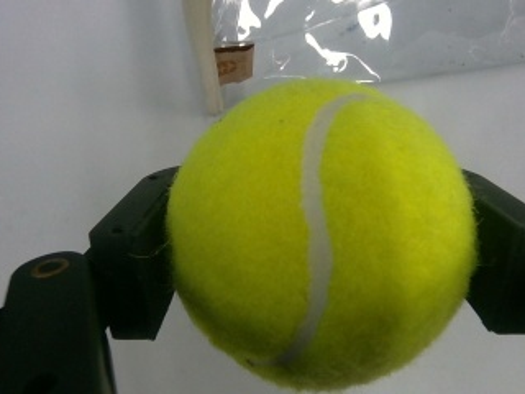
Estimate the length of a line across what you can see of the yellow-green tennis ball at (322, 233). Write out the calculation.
Actual size ≈ 6.4 cm
Endpoints: (213, 343), (429, 127)
Size in the image = √((429 - 213)² + (343 - 127)²) = 305 px
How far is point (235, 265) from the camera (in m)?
0.064
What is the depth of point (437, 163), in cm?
7.2
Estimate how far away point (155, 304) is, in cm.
7.8
